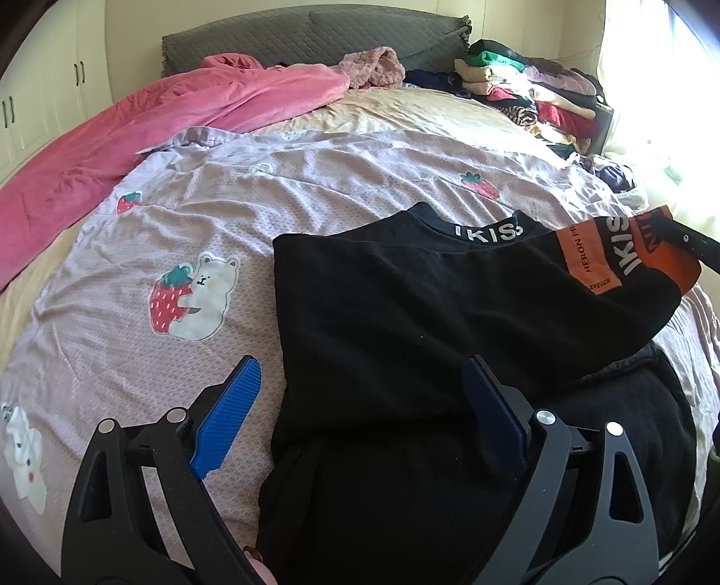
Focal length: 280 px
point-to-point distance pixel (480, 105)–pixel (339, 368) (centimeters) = 141.3
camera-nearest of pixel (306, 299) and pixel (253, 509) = pixel (253, 509)
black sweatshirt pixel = (405, 315)
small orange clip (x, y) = not in this picture
